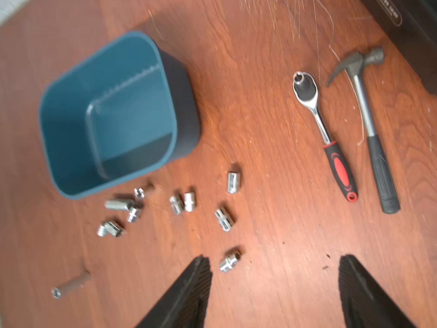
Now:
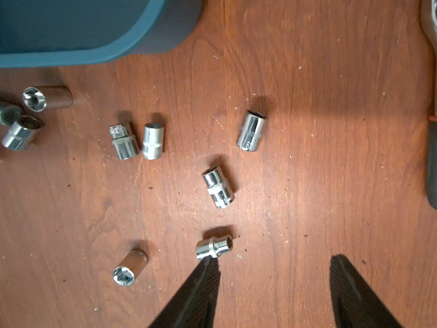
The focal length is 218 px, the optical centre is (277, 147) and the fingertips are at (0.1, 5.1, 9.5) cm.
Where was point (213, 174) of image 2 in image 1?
[217, 211]
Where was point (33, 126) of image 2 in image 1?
[139, 208]
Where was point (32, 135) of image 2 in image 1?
[139, 213]
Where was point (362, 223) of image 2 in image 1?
[316, 225]
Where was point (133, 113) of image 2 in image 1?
[180, 189]
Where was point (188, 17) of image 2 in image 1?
[194, 135]
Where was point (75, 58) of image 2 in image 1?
[150, 168]
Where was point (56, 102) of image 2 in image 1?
[148, 192]
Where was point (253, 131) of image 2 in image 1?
[232, 181]
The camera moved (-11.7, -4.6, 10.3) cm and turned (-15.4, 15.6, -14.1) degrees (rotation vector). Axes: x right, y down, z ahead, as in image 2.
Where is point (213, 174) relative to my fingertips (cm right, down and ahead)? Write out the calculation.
Same point in image 1: (217, 211)
Lens distortion: small
Corrected for the turn = (217, 211) rotated by (15.4, -15.6, 14.1) degrees = (141, 129)
Shift in x = 141 - 213 = -72 px
Pixels from centre = 141 - 277 = -136 px
Depth = (focal length * move right - pixels from centre * move ahead) / shift = (218 * (-11.7) - (-136) * 10.3) / (-72) = (-2550.6 - (-1400.8)) / (-72) = -1149.8 / (-72) = 16.0 cm
Right of the camera ~ -4.8 cm
Down from the camera ~ 1.8 cm
From the fingertips = (right, down, depth) - fingertips = (-4.8, 1.8, 16.0) - (0.1, 5.1, 9.5) = (-4.9, -3.3, 6.5) cm
Between the fingers? no
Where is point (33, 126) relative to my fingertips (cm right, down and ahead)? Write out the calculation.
Same point in image 1: (139, 208)
Lens distortion: small, but non-square pixels can throw off triangulation
Depth ~ 17.4 cm
Right of the camera ~ -19.6 cm
Down from the camera ~ -1.5 cm
From the fingertips = (right, down, depth) - fingertips = (-19.6, -1.5, 17.4) - (0.1, 5.1, 9.5) = (-19.7, -6.6, 7.9) cm
Between the fingers? no
